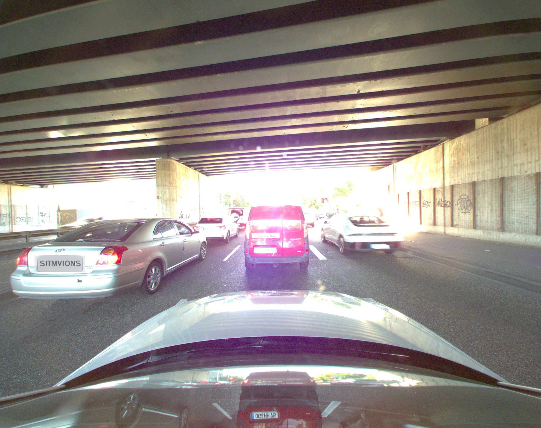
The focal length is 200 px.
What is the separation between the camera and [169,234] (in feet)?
16.0

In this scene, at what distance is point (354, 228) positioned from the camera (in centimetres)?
672

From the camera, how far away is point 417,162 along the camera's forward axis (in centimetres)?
1207

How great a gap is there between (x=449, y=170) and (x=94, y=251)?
1346 centimetres

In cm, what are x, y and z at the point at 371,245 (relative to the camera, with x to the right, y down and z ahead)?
(294, 98, 612)

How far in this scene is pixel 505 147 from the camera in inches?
293

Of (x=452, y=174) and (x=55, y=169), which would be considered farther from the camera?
(x=55, y=169)

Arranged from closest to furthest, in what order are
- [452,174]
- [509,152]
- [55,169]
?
1. [509,152]
2. [452,174]
3. [55,169]

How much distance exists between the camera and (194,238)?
5.81 metres

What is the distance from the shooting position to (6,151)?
11119 mm

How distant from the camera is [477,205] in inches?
337

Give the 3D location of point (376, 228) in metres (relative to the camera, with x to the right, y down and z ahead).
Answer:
(3.24, 0.49, 6.42)

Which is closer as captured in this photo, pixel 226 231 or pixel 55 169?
pixel 226 231

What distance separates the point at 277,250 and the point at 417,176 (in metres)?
11.4

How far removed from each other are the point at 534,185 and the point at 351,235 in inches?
243

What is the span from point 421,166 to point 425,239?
202 inches

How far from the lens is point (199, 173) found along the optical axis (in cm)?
1920

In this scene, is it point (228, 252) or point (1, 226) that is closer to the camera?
point (228, 252)

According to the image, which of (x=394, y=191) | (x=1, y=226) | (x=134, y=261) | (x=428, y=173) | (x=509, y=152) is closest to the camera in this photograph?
(x=134, y=261)

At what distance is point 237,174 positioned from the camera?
19567mm

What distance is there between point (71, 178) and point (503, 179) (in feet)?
104

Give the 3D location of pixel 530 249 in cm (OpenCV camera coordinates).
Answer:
(771, 110, 609)

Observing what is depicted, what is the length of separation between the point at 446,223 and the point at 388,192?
5.30 metres
